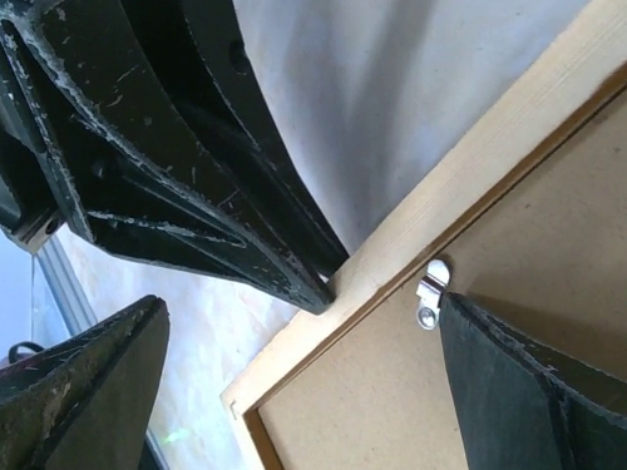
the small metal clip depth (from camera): 15.1 cm
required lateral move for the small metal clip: right
